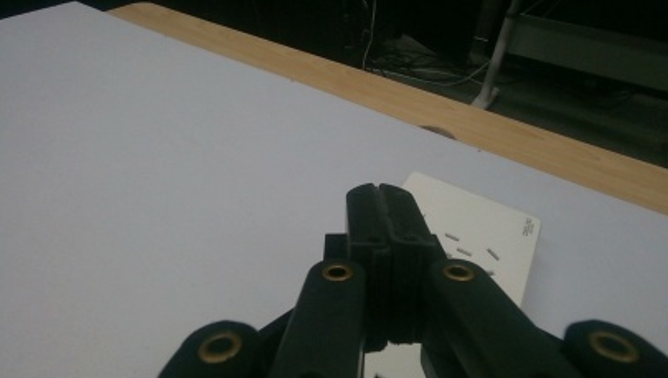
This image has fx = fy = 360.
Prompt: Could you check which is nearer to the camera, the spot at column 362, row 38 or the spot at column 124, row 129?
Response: the spot at column 124, row 129

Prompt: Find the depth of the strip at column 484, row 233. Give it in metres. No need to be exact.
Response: 0.20 metres

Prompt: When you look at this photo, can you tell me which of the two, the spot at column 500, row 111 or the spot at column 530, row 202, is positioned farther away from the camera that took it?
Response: the spot at column 500, row 111

